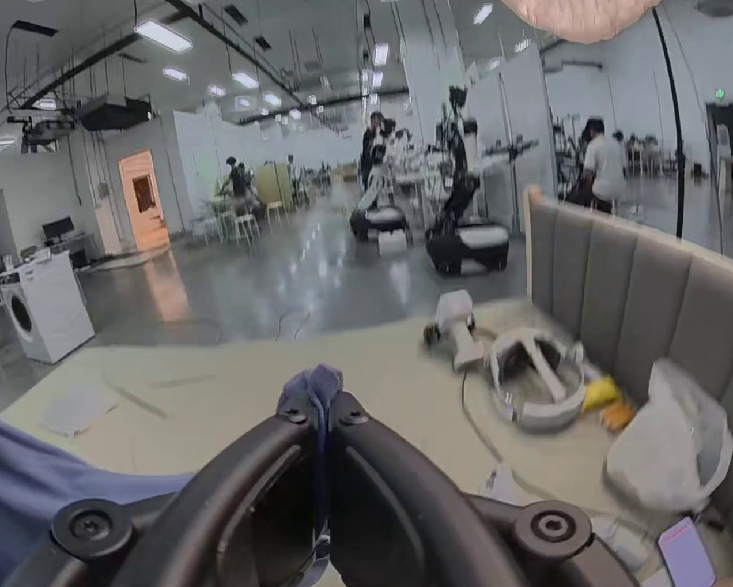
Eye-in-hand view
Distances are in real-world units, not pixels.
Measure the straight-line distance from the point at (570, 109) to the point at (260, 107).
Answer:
around 8.97 m
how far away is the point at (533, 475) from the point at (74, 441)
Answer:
around 1.14 m
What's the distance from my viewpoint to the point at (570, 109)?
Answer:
around 7.66 m
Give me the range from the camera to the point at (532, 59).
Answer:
around 1.98 m
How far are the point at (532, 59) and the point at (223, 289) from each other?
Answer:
around 3.69 m
